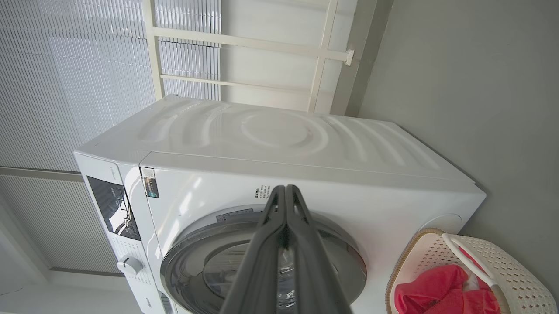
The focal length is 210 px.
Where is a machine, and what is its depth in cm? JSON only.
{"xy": [183, 169], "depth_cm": 37.9}
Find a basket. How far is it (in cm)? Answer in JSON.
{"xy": [431, 251], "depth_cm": 45.6}
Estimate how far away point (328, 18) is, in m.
1.023
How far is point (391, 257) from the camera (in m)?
0.495
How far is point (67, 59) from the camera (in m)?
1.128
